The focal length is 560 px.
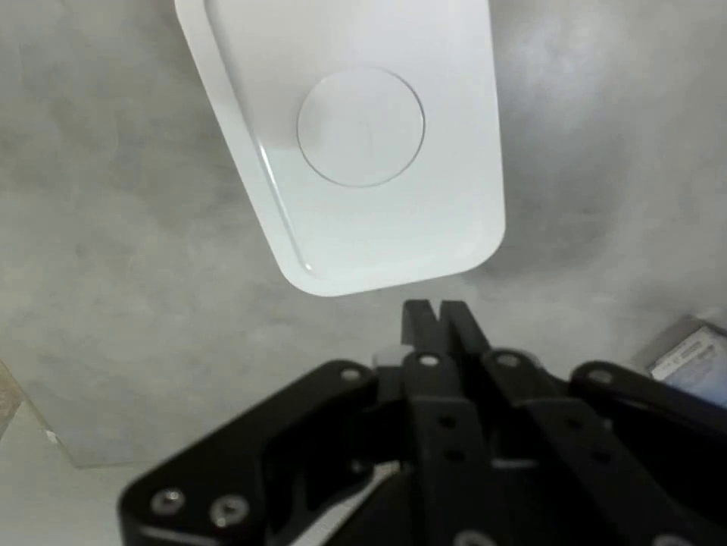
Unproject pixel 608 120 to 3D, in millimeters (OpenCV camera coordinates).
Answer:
(167, -104, 388)

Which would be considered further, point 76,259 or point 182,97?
point 76,259

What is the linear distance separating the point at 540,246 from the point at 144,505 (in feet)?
1.35

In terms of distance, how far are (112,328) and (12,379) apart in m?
0.15

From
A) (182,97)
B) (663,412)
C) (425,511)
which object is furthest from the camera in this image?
(182,97)

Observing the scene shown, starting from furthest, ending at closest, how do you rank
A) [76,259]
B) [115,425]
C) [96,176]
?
[115,425], [76,259], [96,176]

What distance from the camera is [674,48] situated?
0.36m

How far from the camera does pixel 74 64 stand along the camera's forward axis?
36.4cm

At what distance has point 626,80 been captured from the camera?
0.37 m

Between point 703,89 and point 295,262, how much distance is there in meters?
0.30

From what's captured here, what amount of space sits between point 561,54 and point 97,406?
0.54 metres

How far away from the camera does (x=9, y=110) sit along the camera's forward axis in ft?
1.26

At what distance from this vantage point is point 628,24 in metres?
0.35

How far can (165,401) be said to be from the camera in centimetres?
57.5

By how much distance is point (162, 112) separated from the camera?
384 mm

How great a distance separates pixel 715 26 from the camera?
1.154ft

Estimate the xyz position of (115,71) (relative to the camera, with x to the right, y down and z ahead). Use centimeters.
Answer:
(-16.6, -13.5, 36.7)

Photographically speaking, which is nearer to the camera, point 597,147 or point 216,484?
point 216,484

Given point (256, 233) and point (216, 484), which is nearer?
point (216, 484)

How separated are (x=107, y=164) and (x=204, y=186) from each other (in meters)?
0.07

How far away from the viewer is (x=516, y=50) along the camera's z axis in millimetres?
358

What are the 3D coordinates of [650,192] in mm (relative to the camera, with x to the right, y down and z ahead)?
(212, -60, 422)
